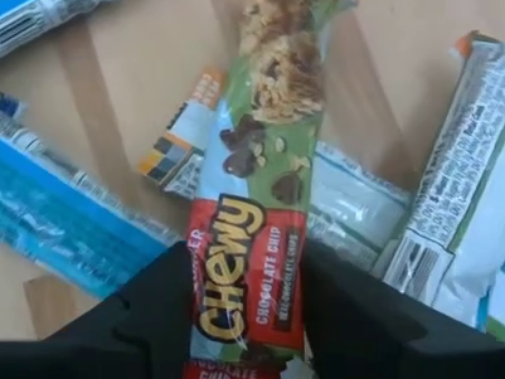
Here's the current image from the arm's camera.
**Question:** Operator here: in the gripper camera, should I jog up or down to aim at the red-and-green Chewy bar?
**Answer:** The gripper should go up.

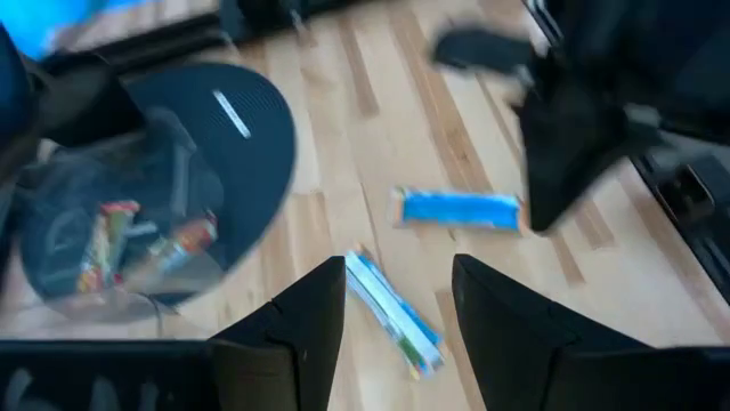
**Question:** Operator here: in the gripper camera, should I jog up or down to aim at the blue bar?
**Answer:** The gripper should go down.

